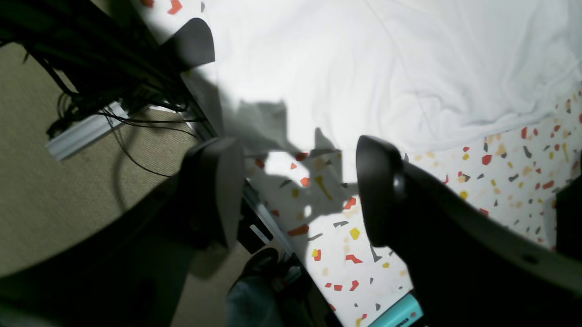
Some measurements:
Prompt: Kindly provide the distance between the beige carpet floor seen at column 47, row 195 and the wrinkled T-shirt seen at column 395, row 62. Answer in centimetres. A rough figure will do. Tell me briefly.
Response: approx 108 cm

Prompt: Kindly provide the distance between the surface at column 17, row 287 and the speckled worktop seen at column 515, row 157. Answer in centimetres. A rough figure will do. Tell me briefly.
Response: approx 41 cm

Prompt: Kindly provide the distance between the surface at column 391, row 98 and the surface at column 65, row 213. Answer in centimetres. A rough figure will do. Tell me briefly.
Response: approx 107 cm

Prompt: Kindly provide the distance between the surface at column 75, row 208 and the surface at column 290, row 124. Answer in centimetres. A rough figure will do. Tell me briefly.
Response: approx 98 cm

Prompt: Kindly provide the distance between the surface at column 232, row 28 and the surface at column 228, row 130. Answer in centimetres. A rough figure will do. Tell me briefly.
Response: approx 8 cm

